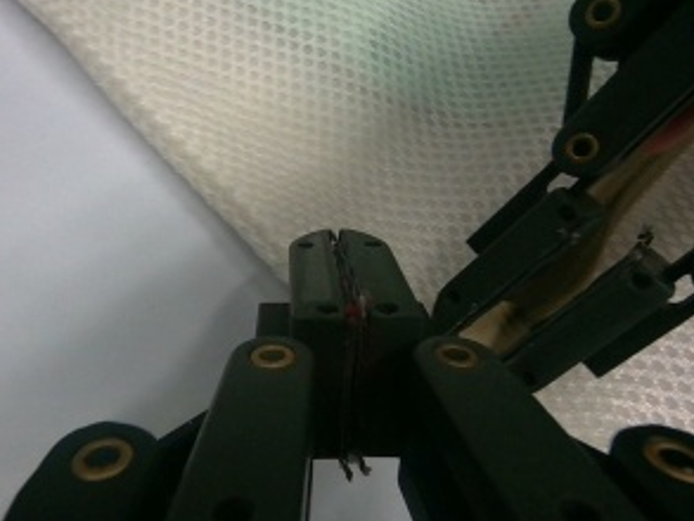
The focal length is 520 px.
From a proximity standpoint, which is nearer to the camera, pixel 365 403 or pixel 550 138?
pixel 365 403

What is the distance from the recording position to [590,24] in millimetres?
96

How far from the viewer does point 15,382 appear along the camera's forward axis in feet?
0.337

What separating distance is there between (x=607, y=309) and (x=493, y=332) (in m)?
0.022

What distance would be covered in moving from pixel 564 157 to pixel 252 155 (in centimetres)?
7.6

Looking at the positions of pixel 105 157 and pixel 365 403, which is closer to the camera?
pixel 365 403

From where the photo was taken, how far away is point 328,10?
0.162 metres

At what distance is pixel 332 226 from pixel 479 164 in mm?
48

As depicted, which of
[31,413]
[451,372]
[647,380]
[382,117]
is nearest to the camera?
[451,372]

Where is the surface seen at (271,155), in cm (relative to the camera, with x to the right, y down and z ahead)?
(-2.1, -2.9, 13.8)

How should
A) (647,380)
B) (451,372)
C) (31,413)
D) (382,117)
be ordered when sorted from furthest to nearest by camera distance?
1. (382,117)
2. (647,380)
3. (31,413)
4. (451,372)

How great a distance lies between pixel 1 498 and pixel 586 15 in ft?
0.465

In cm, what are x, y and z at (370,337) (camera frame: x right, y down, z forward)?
(0.3, 1.0, 6.7)

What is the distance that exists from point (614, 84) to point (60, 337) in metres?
0.122

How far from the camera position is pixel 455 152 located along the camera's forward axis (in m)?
0.152

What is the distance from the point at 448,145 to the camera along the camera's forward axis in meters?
0.153

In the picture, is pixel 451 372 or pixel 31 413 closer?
pixel 451 372

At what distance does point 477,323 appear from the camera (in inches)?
4.31

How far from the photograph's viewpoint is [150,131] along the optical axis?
0.134 metres

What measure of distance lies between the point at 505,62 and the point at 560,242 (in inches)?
3.54

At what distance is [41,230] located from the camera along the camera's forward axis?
120 mm

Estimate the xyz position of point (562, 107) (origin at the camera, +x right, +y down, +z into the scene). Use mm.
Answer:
(63, -45, 160)

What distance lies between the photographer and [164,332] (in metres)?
0.115
